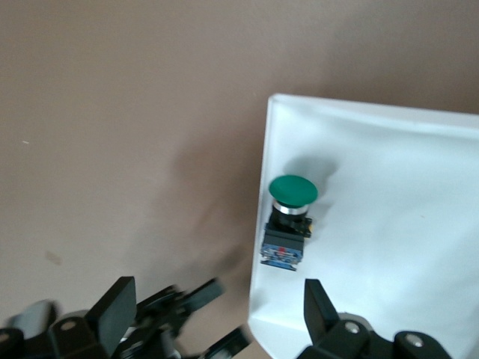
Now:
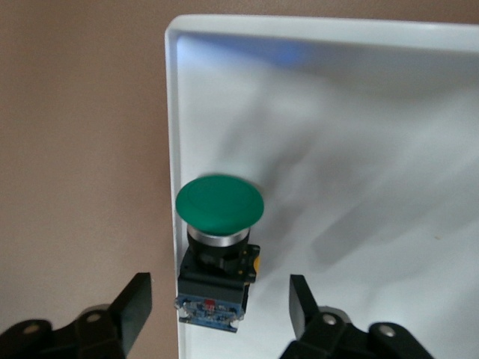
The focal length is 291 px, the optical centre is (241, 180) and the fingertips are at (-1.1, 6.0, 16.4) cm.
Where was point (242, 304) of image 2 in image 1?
[301, 252]
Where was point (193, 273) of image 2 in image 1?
[273, 230]
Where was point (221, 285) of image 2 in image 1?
[290, 238]
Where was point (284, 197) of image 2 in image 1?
[329, 190]
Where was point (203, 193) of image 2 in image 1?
[284, 183]
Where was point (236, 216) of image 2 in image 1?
[302, 197]
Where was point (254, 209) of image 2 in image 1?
[312, 194]
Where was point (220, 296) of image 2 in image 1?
[289, 245]
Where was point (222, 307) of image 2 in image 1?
[289, 253]
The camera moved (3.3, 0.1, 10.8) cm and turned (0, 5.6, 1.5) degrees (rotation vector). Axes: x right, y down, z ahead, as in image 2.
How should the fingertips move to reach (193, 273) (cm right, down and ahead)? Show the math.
Match in image 1: (273, 230)
Lens distortion: small
With the camera's turn undone = (273, 230) rotated by (0, -5.6, -1.5) degrees = (246, 229)
Parallax in x = 246 - 193 = 53 px
Pixels from centre = 246 - 241 = 5 px
Depth = (focal length * move right - pixels from centre * move ahead) / parallax = (291 * 3.3 - 5 * 10.8) / 53 = (960.3 - 54) / 53 = 906.3 / 53 = 17.1 cm
Right of the camera = (x - centre x) * depth / focal length = (193 - 241) * 17.1 / 291 = -2.8 cm
Down from the camera = (y - centre y) * depth / focal length = (273 - 180) * 17.1 / 291 = 5.5 cm
From the fingertips = (right, down, depth) - fingertips = (-2.8, 5.5, 17.1) - (-1.1, 6.0, 16.4) = (-1.7, -0.5, 0.7) cm
Between the fingers? maybe
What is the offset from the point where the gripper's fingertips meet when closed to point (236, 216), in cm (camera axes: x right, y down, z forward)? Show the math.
Match in image 1: (302, 197)
Lens distortion: small
With the camera's turn undone = (302, 197) rotated by (0, -5.6, -1.5) degrees = (273, 196)
Parallax in x = 273 - 236 = 37 px
Pixels from centre = 273 - 241 = 32 px
Depth = (focal length * move right - pixels from centre * move ahead) / parallax = (291 * 3.3 - 32 * 10.8) / 37 = (960.3 - 345.6) / 37 = 614.7 / 37 = 16.6 cm
Right of the camera = (x - centre x) * depth / focal length = (236 - 241) * 16.6 / 291 = -0.3 cm
Down from the camera = (y - centre y) * depth / focal length = (216 - 180) * 16.6 / 291 = 2.1 cm
From the fingertips = (right, down, depth) - fingertips = (-0.3, 2.1, 16.6) - (-1.1, 6.0, 16.4) = (0.8, -3.9, 0.2) cm
Between the fingers? no
